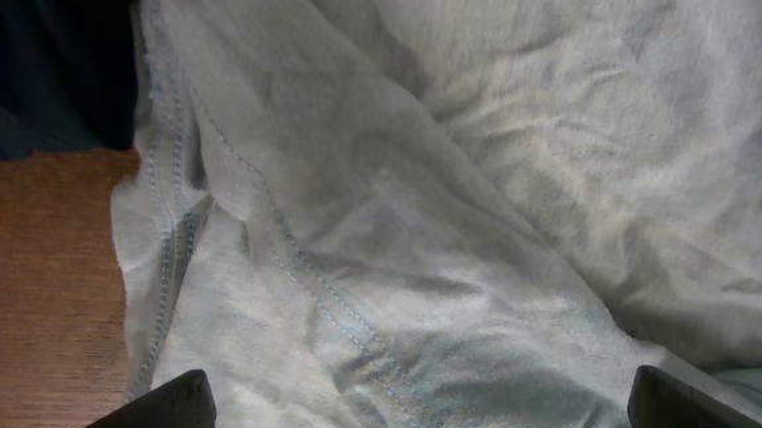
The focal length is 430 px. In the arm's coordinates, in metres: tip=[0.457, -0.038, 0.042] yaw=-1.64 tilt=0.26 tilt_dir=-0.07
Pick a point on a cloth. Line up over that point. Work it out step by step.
Cloth: pixel (475, 203)
Spot straight below the gripper: (422, 331)
Gap right in the image ≈ 0.014 m
Gap up in the image ≈ 0.039 m
Image right, in the arm's axes = (cos(yaw), sin(yaw)) = (cos(-1.64), sin(-1.64)) = (-0.069, -0.998)
Image up, in the arm's axes = (-sin(yaw), cos(yaw)) = (0.998, -0.069)
Move = gap right × image right + gap up × image up = 0.014 × (-0.069, -0.998) + 0.039 × (0.998, -0.069) = (0.038, -0.017) m
Goal = tip + move = (0.457, -0.038) + (0.038, -0.017) = (0.495, -0.055) m
Distance to move = √(0.038² + (-0.017)²) = 0.042 m
Already lined up (within 0.02 m)? 0.042 ≥ 0.02, so no
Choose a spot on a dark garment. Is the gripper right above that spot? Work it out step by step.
Dark garment: pixel (69, 88)
Spot straight below the gripper: (422, 331)
Gap right in the image ≈ -0.085 m
Gap up in the image ≈ 0.067 m
Image right, in the arm's axes = (cos(yaw), sin(yaw)) = (cos(-1.64), sin(-1.64)) = (-0.069, -0.998)
Image up, in the arm's axes = (-sin(yaw), cos(yaw)) = (0.998, -0.069)
Move = gap right × image right + gap up × image up = -0.085 × (-0.069, -0.998) + 0.067 × (0.998, -0.069) = (0.073, 0.080) m
Goal = tip + move = (0.457, -0.038) + (0.073, 0.080) = (0.530, 0.042) m
Distance to move = √(0.073² + 0.080²) = 0.108 m
Lined up (within 0.02 m)? 0.108 ≥ 0.02, so no
